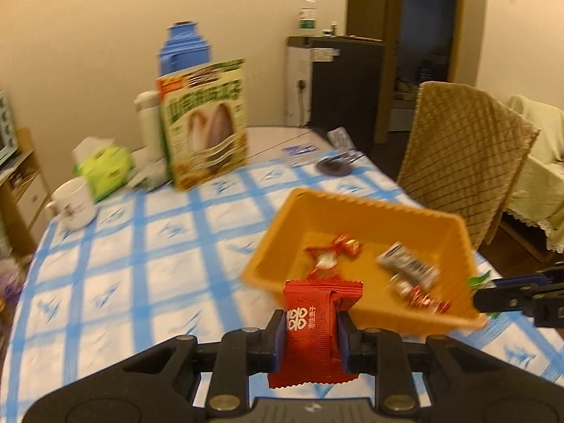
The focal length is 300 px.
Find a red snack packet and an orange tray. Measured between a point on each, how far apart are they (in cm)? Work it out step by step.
Red snack packet: at (317, 323), depth ≈ 12.9 cm
Orange tray: at (345, 203), depth ≈ 45.0 cm
Gap across the image ≈ 10.8 cm
Depth gap = 45.0 − 12.9 = 32.1 cm
Straight-line distance = √(gap across the image² + depth gap²) = √(10.8² + 32.1²) = 33.9 cm
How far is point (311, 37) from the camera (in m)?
0.848
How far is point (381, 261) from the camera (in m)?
0.417
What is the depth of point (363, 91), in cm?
101.8
